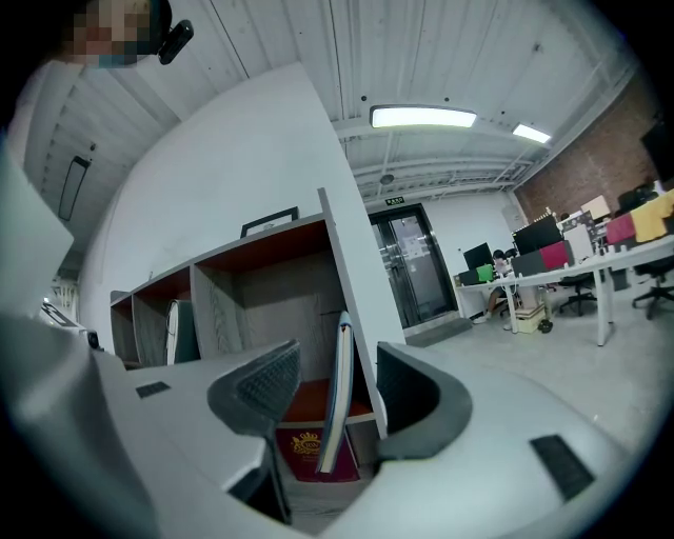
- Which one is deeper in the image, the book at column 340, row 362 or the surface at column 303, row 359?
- the surface at column 303, row 359
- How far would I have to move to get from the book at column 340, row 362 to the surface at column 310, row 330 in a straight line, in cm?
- about 23 centimetres
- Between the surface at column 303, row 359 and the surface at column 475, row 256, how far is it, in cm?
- about 295 centimetres
